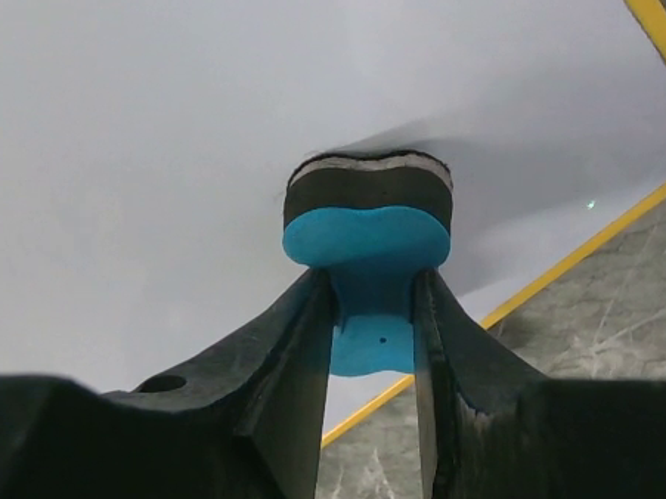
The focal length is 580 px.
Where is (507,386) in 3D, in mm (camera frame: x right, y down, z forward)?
(23, 18, 75)

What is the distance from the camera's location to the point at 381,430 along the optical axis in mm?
278

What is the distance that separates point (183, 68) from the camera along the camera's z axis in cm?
12.0

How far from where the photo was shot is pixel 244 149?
13.5 centimetres

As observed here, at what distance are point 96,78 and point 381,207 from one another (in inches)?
2.57

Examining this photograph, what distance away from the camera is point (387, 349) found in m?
0.157

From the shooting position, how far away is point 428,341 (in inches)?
3.81

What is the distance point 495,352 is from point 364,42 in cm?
6.4

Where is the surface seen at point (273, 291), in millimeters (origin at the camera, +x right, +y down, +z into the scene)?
(-17, 12, 178)

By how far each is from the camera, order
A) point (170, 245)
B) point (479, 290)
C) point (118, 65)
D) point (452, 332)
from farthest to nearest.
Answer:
1. point (479, 290)
2. point (170, 245)
3. point (118, 65)
4. point (452, 332)

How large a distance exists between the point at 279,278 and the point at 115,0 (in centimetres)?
8.7

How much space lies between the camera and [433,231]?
0.125 m

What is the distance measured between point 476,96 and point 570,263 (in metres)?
0.088

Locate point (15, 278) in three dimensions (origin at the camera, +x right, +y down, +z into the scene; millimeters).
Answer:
(-83, 7, 161)

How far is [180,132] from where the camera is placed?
0.133 metres

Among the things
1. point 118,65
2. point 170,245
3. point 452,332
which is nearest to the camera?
point 452,332

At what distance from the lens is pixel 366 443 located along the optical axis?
286 mm

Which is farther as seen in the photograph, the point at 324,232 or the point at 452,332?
the point at 324,232

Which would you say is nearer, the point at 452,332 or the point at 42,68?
the point at 452,332

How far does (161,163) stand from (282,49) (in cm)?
4.4

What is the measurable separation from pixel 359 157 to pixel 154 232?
6.1 centimetres

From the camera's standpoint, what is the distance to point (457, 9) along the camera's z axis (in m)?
0.106
